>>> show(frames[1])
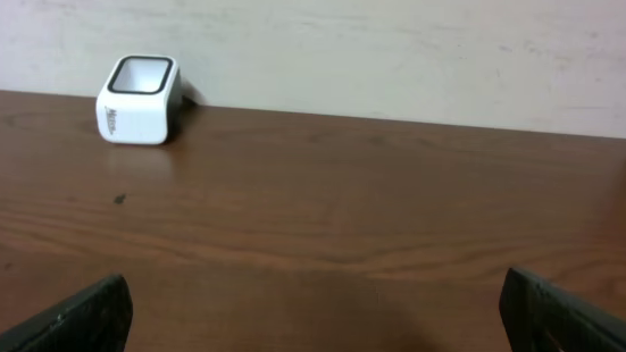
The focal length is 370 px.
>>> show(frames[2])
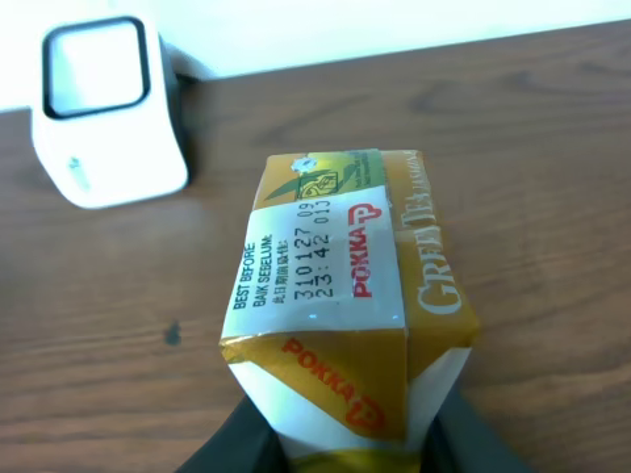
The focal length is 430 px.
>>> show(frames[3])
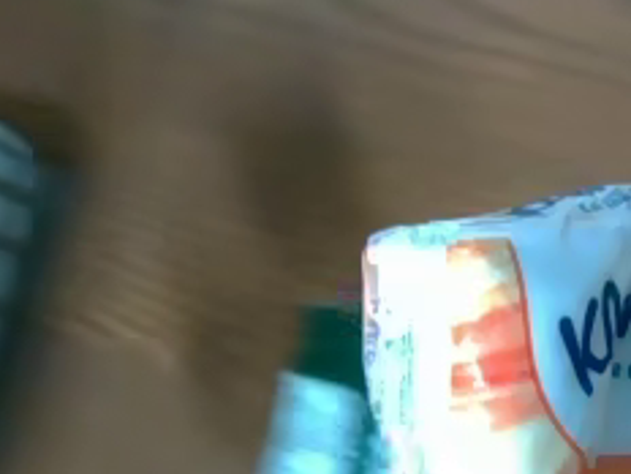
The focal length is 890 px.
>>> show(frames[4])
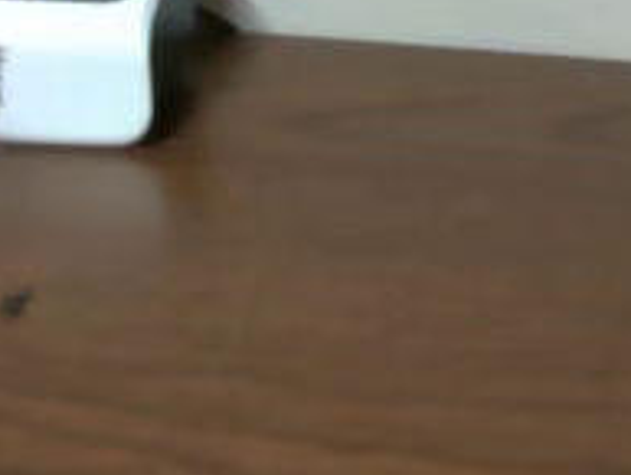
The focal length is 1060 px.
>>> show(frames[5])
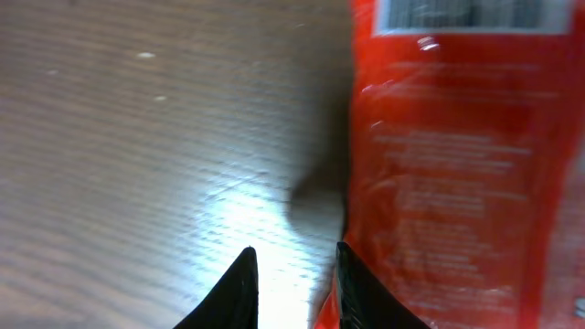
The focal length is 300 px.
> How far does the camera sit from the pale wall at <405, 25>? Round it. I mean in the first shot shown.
roughly 0.54 m
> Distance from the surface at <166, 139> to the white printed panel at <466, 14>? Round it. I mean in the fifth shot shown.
roughly 0.12 m
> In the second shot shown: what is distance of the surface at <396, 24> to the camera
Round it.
roughly 0.41 m
